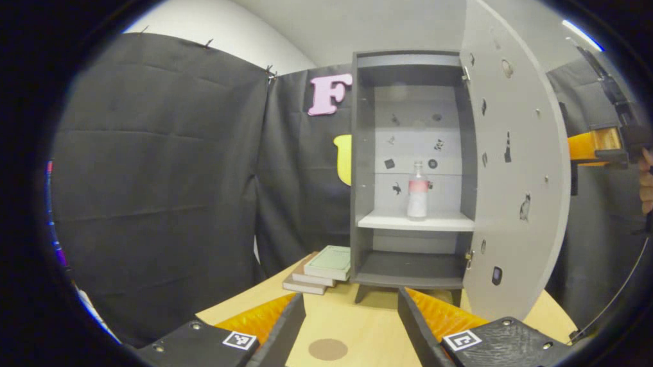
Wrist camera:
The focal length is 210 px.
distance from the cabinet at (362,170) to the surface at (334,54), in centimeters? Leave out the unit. 245.8
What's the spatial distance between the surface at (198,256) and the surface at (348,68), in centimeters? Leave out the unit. 152.3
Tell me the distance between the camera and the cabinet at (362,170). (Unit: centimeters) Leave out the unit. 63.8
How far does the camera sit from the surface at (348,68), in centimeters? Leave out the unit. 114.0
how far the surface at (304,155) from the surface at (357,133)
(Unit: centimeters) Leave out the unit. 62.0
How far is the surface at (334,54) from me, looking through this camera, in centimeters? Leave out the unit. 221.3
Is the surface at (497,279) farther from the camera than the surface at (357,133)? no
